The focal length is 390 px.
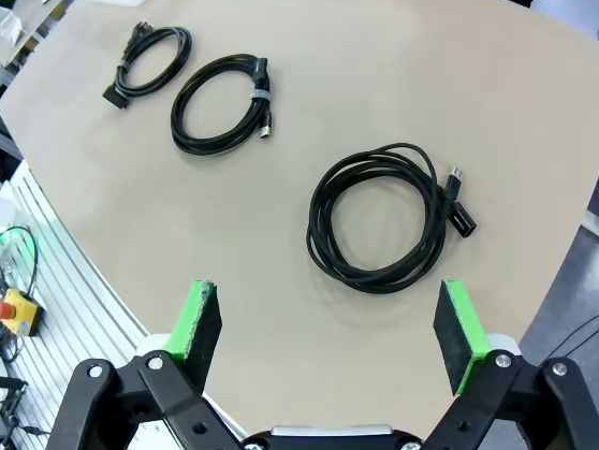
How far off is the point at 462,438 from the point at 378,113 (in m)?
0.38

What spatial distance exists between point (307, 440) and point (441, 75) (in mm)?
418

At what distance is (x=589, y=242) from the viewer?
3.348 feet

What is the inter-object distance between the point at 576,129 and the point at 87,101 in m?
0.74

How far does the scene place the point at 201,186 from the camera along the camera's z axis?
44.9 cm

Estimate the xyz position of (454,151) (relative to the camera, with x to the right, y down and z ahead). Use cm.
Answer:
(15.6, -7.3, 36.4)

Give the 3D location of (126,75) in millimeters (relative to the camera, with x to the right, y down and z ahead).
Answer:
(-296, -252, 581)

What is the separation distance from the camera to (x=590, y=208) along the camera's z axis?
1.06m

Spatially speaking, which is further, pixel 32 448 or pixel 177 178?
pixel 32 448

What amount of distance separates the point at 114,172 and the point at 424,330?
0.45 m

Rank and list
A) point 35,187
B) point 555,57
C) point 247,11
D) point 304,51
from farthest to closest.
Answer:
1. point 35,187
2. point 247,11
3. point 304,51
4. point 555,57

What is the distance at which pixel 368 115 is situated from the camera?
1.339 ft

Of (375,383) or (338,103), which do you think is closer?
(375,383)

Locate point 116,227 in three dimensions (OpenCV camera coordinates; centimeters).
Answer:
(-24.3, 0.3, 47.6)

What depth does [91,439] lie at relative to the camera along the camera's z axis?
73mm

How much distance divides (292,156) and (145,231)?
0.671 ft

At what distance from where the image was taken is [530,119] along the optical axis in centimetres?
34.7

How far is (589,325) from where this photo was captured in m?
0.94

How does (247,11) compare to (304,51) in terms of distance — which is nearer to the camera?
(304,51)

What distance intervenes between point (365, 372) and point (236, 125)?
31.9cm

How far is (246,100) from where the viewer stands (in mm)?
471

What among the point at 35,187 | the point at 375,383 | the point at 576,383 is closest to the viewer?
the point at 576,383

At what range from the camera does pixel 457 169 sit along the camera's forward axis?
1.153 ft
